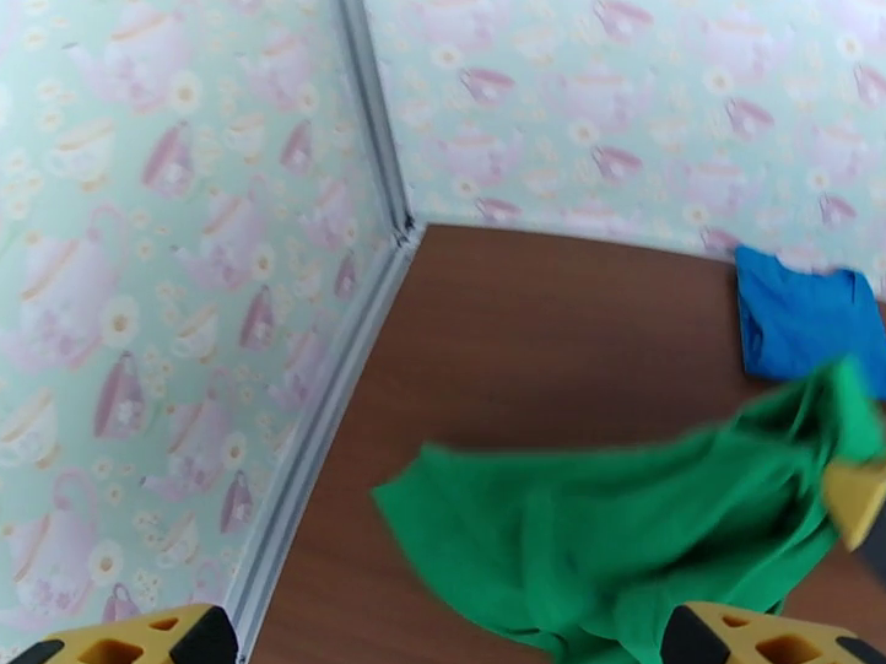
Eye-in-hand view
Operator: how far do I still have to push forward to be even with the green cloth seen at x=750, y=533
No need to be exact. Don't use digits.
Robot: Ninety-one millimetres.
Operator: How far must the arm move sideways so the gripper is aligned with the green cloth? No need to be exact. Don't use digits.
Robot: One hundred thirty-five millimetres to the right.
